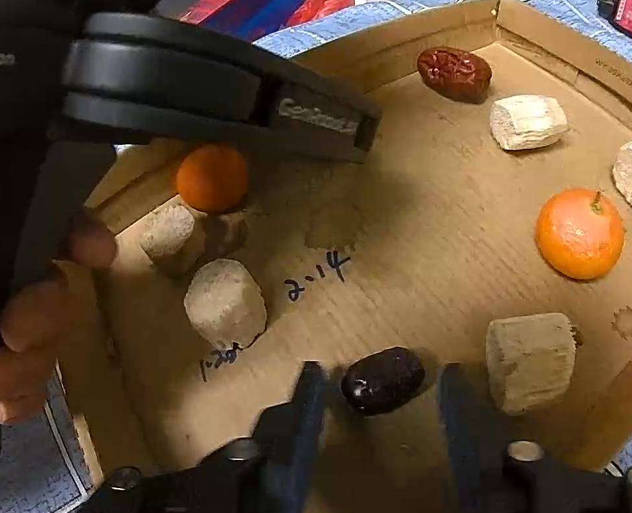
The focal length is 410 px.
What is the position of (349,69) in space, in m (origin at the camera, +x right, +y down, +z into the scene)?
(0.016, -0.103, 0.204)

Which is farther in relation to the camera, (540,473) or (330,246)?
(330,246)

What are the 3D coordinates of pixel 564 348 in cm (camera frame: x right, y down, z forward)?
(7.1, 2.7, 9.8)

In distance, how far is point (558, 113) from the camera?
15.3 cm

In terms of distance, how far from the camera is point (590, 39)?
0.167 metres

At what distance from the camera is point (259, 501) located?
6.3 cm

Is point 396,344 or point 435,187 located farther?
point 435,187

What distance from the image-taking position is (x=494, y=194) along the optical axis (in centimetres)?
16.3

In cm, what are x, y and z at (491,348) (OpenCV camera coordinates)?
(5.2, 2.8, 11.1)

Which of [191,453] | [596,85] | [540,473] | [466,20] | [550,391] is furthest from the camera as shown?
[466,20]

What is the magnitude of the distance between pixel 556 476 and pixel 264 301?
0.392ft

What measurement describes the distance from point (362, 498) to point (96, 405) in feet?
0.310

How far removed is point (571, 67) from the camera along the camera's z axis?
0.191 meters

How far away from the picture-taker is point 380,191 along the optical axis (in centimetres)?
17.4

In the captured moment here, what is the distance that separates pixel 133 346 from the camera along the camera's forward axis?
15.7 centimetres

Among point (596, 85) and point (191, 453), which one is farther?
point (596, 85)

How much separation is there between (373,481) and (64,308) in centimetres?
10.6

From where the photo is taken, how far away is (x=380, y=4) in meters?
0.263

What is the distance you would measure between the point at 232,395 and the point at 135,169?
11.6 centimetres

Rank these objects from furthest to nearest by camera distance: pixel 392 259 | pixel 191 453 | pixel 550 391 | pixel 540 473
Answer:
pixel 392 259, pixel 191 453, pixel 550 391, pixel 540 473

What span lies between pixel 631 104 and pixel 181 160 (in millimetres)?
248

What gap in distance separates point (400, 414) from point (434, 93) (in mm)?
171

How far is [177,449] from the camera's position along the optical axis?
13.1cm
